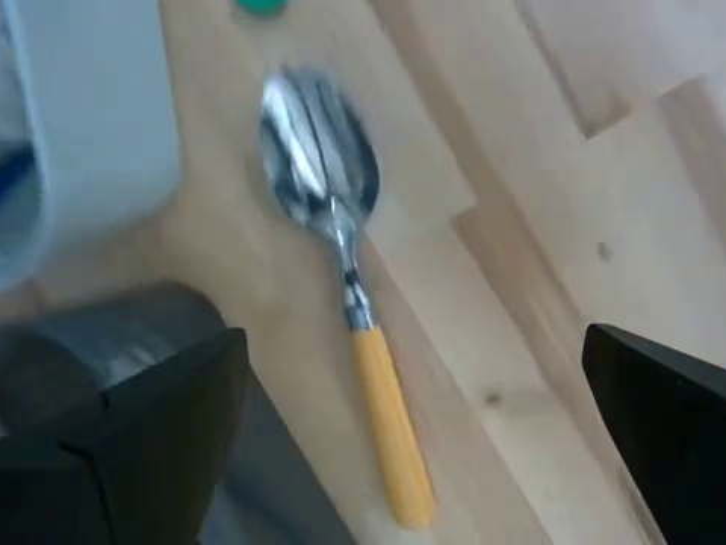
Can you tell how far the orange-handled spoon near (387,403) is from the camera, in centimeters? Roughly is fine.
20
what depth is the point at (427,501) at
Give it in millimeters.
213
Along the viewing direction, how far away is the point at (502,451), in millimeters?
206
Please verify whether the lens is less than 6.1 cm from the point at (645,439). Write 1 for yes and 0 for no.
0
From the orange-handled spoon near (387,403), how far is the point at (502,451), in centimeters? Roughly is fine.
5
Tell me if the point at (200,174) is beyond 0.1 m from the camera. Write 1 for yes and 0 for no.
1
